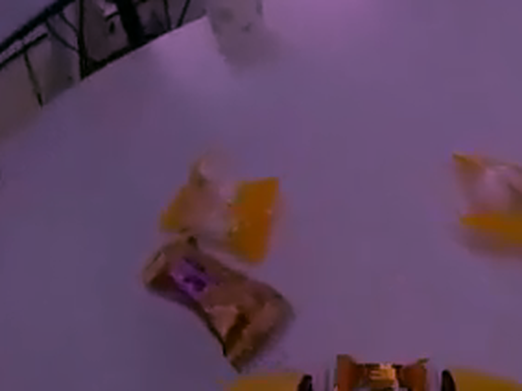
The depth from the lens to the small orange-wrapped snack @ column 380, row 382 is 15.1 cm.
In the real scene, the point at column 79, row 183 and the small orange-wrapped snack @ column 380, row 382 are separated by 28.3 cm, point to point.
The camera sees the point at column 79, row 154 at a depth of 34.9 cm.
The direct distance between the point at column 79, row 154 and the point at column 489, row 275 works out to 35.2 cm.
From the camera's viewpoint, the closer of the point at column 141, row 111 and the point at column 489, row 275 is the point at column 489, row 275.
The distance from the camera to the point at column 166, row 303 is 21.7 cm.
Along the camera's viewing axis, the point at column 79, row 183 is 31.7 cm out.
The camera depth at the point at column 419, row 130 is 25.7 cm.
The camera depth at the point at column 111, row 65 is 47.6 cm.
